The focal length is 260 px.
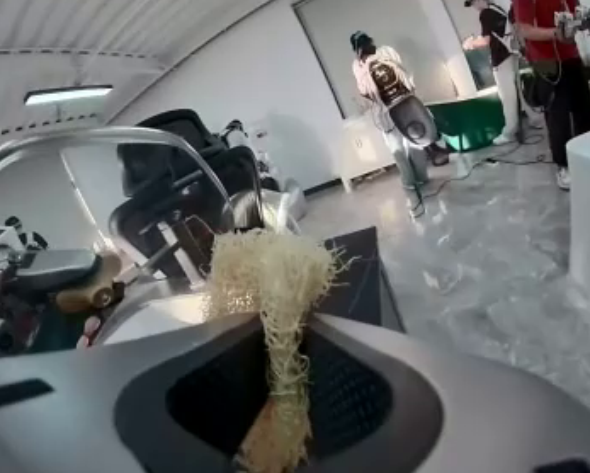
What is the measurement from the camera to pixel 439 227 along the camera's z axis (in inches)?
65.97

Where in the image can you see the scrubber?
[269,278]

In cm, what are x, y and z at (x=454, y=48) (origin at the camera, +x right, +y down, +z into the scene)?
(206.7, -227.9, 238.8)

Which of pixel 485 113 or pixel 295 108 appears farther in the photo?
pixel 295 108

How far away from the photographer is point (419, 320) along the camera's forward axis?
1159 mm

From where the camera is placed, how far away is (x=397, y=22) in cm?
247.0

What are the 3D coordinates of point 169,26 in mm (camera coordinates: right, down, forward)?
(-1660, -2657, 2425)

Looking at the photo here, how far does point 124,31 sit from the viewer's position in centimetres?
206.3

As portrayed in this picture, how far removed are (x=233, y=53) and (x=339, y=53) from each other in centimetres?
150.8

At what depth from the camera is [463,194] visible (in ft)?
6.038

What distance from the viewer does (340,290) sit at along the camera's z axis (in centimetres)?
36.2

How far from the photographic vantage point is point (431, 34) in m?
2.439

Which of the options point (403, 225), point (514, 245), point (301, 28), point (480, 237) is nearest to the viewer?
point (514, 245)

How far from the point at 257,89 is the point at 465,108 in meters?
2.652

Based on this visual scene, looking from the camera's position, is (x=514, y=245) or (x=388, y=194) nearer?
(x=514, y=245)

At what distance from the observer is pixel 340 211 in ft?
8.806

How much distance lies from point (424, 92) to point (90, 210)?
5.516 meters

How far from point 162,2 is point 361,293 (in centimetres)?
341.8
